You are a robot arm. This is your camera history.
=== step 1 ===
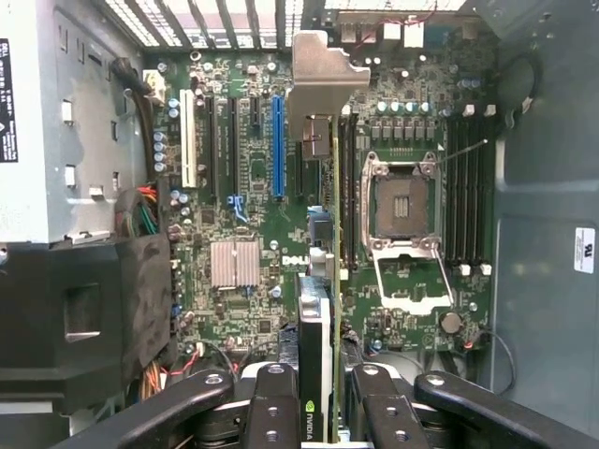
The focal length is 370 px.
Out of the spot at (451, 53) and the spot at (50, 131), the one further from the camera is the spot at (451, 53).
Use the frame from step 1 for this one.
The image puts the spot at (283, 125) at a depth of 339 mm.
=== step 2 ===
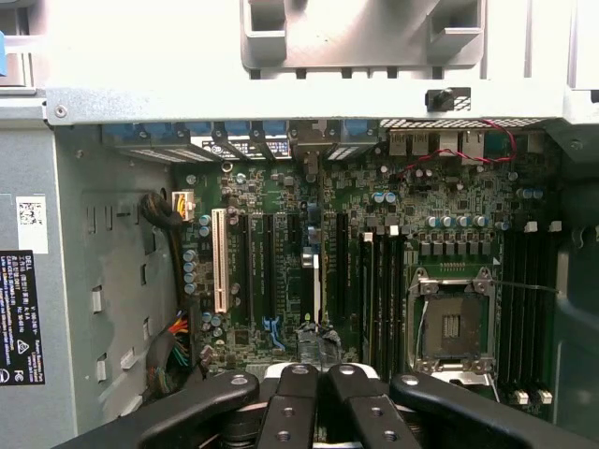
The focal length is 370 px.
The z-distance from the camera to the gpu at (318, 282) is 243 mm.
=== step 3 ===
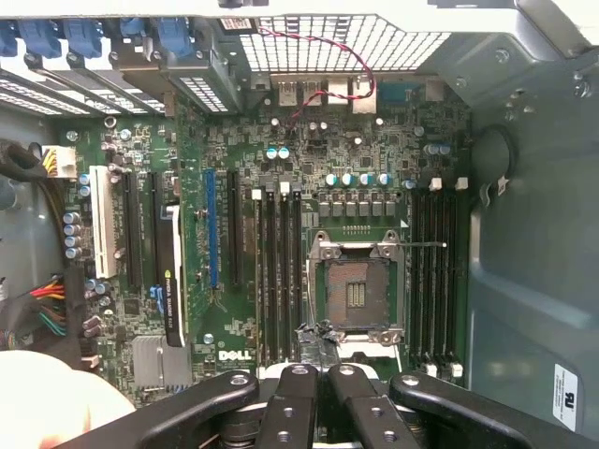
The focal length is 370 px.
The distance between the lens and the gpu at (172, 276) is 224 mm.
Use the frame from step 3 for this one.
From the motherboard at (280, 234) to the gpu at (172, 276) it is 95 mm.
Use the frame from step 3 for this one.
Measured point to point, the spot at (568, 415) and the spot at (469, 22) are 200 mm apart.
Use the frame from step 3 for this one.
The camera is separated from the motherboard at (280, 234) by 291 mm.
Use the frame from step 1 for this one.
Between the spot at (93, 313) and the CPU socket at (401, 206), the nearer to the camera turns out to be the spot at (93, 313).
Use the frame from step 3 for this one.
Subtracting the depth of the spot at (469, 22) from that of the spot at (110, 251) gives 132 mm.
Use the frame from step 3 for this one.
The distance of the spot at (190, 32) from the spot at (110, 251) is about 184 mm.
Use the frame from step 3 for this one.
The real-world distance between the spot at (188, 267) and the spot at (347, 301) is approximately 132 mm.
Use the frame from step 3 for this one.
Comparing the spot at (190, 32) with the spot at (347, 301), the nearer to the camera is the spot at (190, 32).
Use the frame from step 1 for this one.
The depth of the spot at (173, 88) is 336 mm.
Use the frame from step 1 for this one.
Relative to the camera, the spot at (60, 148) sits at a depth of 212 mm.
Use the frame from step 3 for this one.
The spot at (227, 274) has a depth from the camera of 295 mm.
